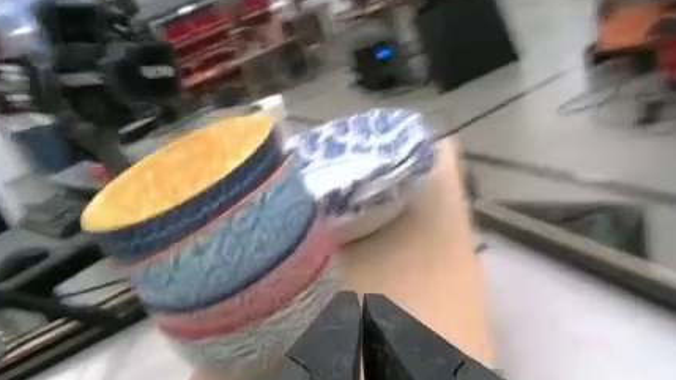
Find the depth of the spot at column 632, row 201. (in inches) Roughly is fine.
The camera is 92 inches from the spot at column 632, row 201.
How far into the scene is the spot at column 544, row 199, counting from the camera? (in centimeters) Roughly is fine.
About 264 centimeters from the camera.
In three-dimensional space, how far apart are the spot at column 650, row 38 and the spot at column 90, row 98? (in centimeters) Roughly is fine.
Approximately 397 centimeters.
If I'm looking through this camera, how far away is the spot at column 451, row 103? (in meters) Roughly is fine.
Maybe 4.55 meters.
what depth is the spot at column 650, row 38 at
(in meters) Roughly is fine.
Roughly 3.60 meters.
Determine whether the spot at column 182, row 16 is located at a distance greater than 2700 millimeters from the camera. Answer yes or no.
yes
